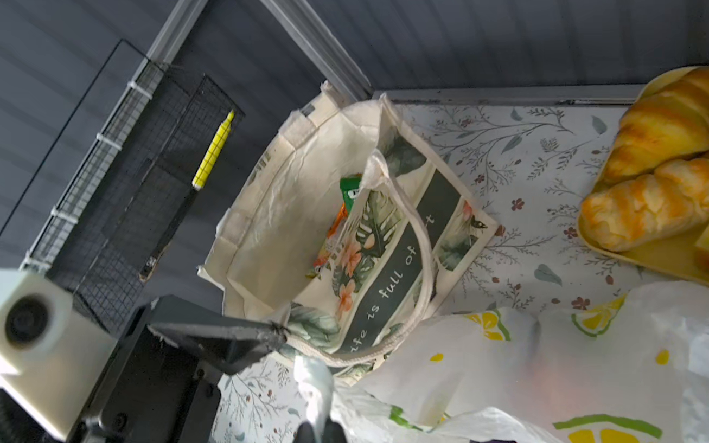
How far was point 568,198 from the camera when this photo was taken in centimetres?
47.1

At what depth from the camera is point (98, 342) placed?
0.18m

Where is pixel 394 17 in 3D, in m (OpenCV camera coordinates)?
(0.061, -0.309, 0.612)

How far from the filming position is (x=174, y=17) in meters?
0.56

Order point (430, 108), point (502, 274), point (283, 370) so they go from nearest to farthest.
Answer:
point (502, 274) < point (283, 370) < point (430, 108)

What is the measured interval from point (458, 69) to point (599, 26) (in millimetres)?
218

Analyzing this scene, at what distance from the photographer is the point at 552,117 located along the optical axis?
1.740 feet

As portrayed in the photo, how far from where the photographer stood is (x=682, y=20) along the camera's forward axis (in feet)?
1.36

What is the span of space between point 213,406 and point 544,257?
15.72 inches

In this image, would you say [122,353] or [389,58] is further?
[389,58]

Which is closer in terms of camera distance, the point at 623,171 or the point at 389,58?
the point at 623,171

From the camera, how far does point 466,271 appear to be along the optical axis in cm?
50.6

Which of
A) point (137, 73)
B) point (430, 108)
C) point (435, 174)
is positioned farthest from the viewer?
point (430, 108)

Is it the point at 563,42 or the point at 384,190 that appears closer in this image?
the point at 384,190

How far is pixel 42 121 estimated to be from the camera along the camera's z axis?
0.49 meters

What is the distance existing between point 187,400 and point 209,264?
232mm

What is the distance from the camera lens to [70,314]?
0.541 ft

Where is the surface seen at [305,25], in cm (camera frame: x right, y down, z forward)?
(-9.8, -35.1, 71.0)

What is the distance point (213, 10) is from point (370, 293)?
52.3 centimetres

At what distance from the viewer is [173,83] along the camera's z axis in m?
0.58

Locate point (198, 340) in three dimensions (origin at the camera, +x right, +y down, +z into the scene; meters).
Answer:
(-0.091, 0.065, 0.202)

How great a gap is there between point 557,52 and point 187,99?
56.0 cm

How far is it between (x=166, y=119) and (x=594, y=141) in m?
0.62
